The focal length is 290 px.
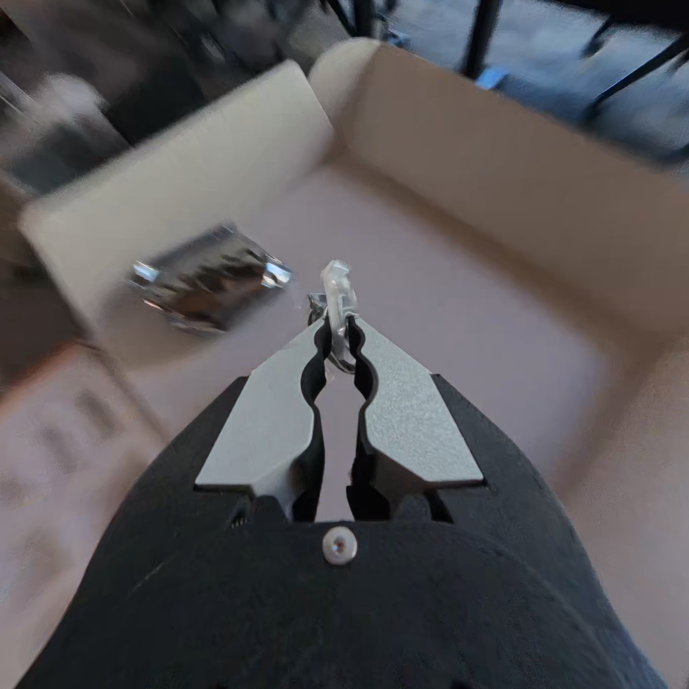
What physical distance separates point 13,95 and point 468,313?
2.543 metres

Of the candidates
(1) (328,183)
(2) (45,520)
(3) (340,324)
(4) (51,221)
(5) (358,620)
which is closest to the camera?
(5) (358,620)

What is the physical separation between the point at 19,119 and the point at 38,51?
2435mm

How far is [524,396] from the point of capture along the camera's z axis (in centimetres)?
20.2

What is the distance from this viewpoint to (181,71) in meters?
0.376

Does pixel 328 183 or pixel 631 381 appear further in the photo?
pixel 328 183

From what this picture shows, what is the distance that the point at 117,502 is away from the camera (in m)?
0.198

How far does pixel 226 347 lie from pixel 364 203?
0.585 feet

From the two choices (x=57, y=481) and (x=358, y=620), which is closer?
(x=358, y=620)

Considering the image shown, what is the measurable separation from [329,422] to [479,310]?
5.65 inches

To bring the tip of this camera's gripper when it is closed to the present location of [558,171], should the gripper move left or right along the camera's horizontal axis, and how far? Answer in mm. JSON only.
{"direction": "right", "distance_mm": 154}

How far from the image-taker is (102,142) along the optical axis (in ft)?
1.344

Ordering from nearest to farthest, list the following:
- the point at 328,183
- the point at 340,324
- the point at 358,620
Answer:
the point at 358,620 < the point at 340,324 < the point at 328,183

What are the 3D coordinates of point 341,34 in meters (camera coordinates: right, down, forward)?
(-0.014, -1.587, 1.480)

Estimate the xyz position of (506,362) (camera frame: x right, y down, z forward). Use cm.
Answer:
(11.8, 1.3, 21.1)

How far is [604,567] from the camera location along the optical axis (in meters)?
0.133

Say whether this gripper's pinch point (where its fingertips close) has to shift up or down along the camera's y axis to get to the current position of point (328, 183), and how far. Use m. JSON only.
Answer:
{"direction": "up", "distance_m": 0.142}

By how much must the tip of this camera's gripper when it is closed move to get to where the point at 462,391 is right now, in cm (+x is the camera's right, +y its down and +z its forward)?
(8.4, 4.6, 5.0)

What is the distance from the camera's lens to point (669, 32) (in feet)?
1.835

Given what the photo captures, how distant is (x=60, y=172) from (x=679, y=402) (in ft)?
2.195

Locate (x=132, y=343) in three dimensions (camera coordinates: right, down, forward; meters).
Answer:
(-0.161, -0.001, 0.220)

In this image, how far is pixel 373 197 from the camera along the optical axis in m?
0.270

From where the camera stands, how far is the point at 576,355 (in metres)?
0.213

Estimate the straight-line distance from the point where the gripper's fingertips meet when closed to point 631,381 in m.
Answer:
0.215

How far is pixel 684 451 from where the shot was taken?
0.469ft

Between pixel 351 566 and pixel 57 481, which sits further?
pixel 57 481

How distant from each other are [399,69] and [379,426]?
298 millimetres
